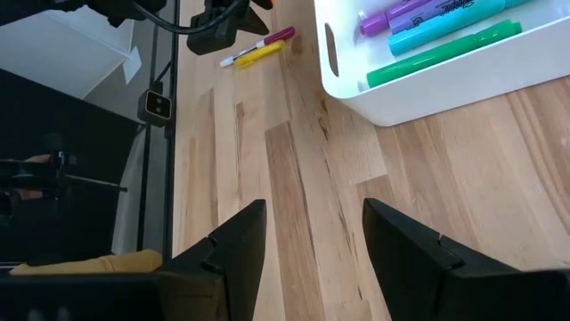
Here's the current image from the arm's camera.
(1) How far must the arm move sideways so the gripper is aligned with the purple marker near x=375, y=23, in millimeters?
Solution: 75 millimeters to the right
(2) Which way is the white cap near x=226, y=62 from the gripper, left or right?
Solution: left
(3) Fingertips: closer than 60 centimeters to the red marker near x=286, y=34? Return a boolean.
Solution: true
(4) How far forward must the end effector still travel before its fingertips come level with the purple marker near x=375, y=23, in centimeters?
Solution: 22.6 centimeters
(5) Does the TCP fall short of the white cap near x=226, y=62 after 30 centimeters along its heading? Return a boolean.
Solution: true
